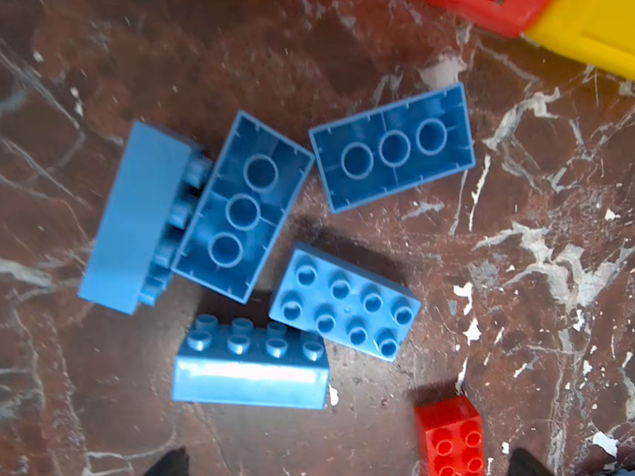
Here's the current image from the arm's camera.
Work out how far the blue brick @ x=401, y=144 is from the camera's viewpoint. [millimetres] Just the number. 153
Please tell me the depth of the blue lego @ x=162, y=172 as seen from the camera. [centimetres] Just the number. 13.0
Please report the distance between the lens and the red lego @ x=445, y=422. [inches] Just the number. 7.8
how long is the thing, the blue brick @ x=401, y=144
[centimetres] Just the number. 6.4
